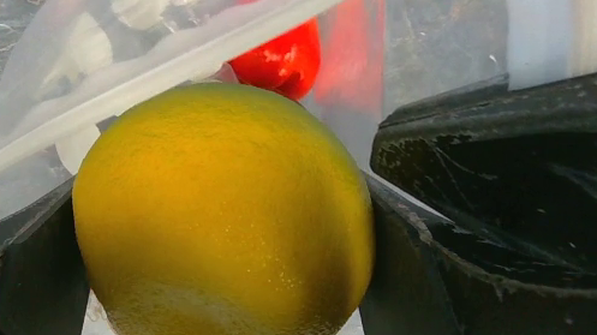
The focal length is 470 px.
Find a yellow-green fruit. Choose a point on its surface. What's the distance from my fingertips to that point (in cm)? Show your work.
Where the fingertips would meet: pixel (222, 180), depth ≈ 14.9 cm
Yellow-green fruit: pixel (220, 204), depth ≈ 9.2 cm
Forward = object depth - fingertip depth = 9.2 - 14.9 = -5.7 cm
Right of the fingertips ≈ 0.1 cm
Down from the fingertips ≈ -0.2 cm
Distance = √(forward² + right² + down²) = √((-5.7)² + 0.1² + (-0.2)²) = 5.7 cm
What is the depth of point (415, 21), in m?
0.38
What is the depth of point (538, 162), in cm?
7.4
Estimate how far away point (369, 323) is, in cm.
11.6
